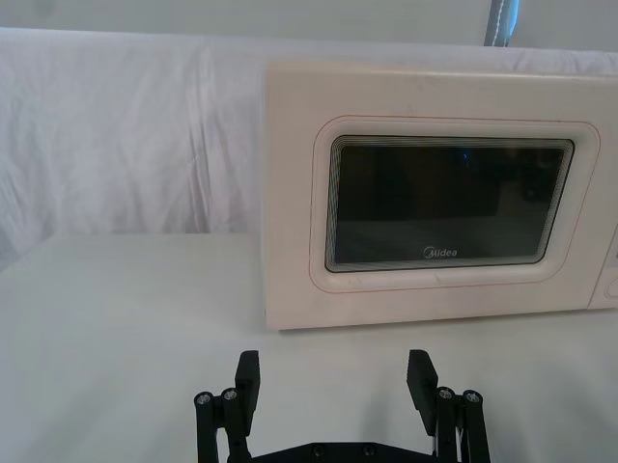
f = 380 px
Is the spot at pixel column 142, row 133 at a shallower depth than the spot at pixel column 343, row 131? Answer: Nope
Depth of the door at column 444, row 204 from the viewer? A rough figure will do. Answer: Looks like 0.35 m.
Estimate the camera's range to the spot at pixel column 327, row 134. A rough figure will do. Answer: It's roughly 0.30 m from the lens.
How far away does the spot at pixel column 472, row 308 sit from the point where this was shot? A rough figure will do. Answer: Roughly 0.39 m from the viewpoint.
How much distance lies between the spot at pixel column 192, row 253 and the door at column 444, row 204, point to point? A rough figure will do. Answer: That's roughly 0.37 m.
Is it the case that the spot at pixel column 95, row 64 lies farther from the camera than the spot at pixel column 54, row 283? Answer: Yep
